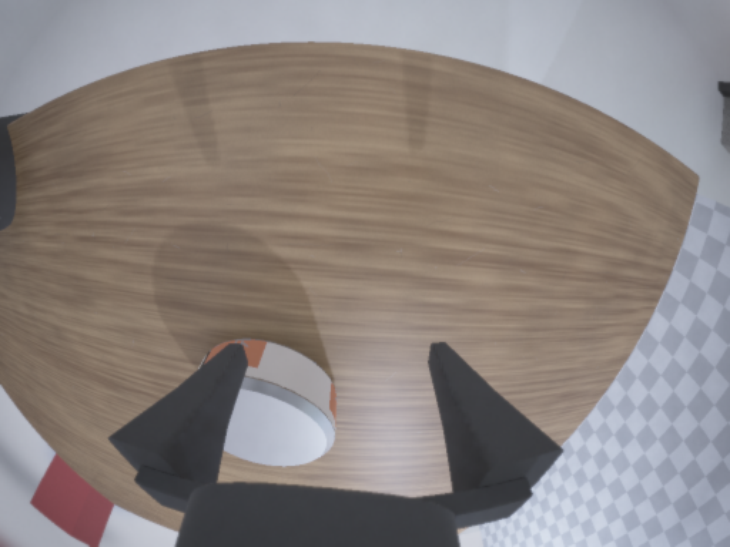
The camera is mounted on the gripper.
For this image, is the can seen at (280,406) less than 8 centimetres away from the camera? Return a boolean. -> false
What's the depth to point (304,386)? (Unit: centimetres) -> 13.0
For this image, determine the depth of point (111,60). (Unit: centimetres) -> 58.1
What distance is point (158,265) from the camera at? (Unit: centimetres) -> 12.6
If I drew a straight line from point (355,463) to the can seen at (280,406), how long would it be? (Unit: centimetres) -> 13.6
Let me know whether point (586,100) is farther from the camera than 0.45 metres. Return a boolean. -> true
